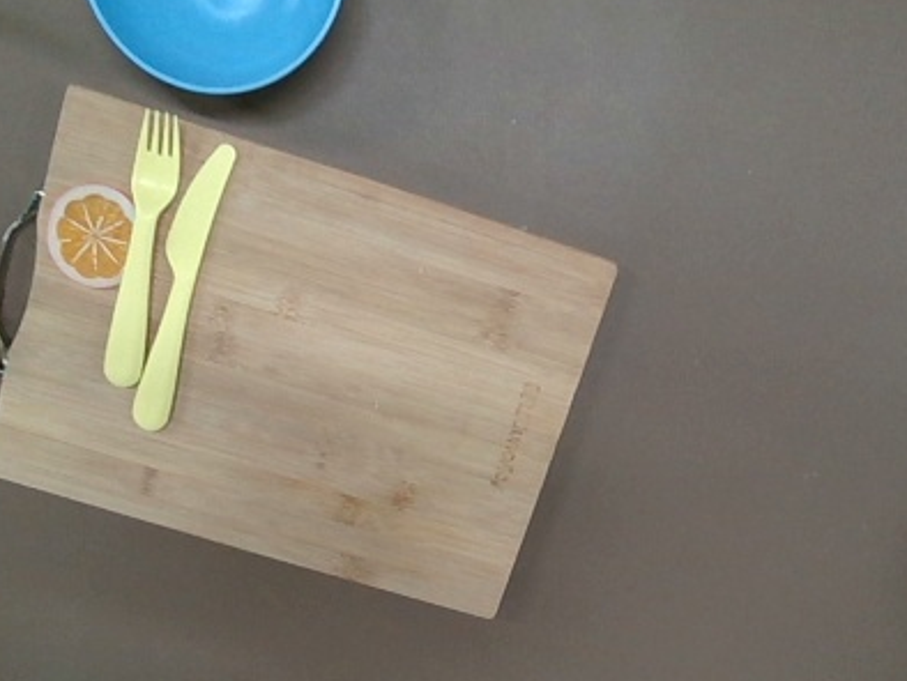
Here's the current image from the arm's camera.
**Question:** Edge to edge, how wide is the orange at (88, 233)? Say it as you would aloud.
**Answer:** five centimetres

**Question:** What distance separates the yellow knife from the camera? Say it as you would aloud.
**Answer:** fifty-one centimetres

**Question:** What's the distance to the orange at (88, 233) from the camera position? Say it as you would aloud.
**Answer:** fifty centimetres

